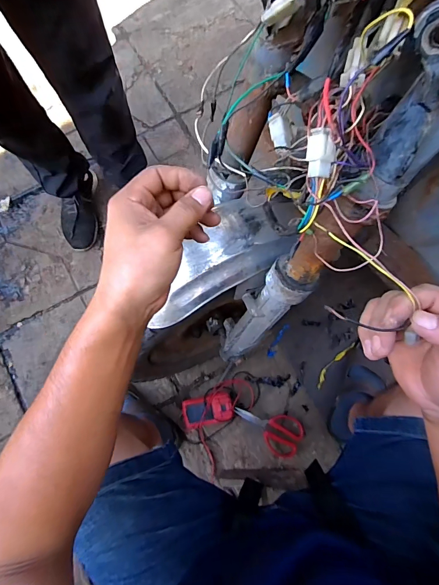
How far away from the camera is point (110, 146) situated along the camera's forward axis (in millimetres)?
861

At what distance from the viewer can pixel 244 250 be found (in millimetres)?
466

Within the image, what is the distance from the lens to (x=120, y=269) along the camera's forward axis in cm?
26.4

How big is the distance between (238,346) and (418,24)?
20.56 inches

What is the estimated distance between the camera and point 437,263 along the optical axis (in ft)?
2.043

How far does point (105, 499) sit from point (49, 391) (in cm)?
24.6

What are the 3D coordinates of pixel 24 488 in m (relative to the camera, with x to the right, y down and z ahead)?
(-0.150, 0.151, 0.261)

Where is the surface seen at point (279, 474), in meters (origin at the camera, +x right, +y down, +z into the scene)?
(0.161, 0.488, 0.908)

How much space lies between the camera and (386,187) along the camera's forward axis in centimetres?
29.3

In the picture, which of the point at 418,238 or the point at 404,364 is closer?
the point at 404,364

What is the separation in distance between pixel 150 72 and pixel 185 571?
1399 mm

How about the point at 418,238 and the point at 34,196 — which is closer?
the point at 418,238

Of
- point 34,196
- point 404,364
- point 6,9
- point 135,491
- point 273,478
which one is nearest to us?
point 404,364

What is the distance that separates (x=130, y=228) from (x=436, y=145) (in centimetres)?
24.1

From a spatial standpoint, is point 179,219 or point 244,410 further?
point 244,410

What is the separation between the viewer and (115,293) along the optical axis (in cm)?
26.6

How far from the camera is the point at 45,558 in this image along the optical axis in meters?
0.266

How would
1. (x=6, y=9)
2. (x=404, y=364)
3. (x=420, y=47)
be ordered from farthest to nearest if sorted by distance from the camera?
(x=6, y=9)
(x=404, y=364)
(x=420, y=47)

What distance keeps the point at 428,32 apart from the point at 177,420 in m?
0.941

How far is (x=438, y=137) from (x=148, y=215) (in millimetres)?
227

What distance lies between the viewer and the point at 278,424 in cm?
91.9

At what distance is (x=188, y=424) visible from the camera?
904 mm

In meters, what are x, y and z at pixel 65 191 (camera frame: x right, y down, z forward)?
(-0.450, -0.295, 0.990)
